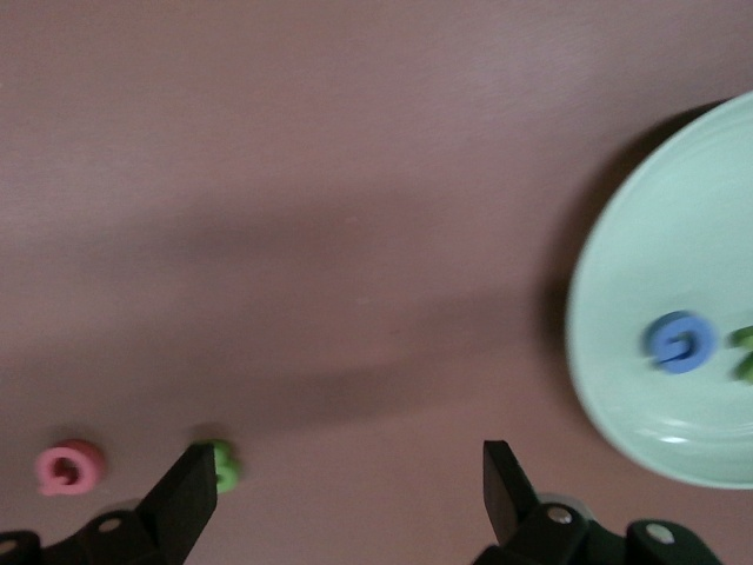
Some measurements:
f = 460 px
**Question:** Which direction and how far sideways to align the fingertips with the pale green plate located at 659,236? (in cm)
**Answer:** Right: 14.8 centimetres

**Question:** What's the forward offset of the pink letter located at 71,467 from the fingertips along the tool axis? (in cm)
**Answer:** Approx. 9.8 centimetres

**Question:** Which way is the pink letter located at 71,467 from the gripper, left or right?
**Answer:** Left

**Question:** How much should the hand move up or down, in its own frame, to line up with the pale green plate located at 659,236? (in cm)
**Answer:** Up: 7.6 centimetres

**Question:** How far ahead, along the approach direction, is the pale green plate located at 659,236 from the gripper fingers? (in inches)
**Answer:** Approx. 2.5 inches

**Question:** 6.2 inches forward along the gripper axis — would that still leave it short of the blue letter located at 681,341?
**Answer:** No

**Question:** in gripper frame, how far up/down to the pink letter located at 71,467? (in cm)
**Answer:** Down: 6.0 centimetres

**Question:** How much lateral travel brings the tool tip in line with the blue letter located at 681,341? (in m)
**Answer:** Right: 0.165 metres

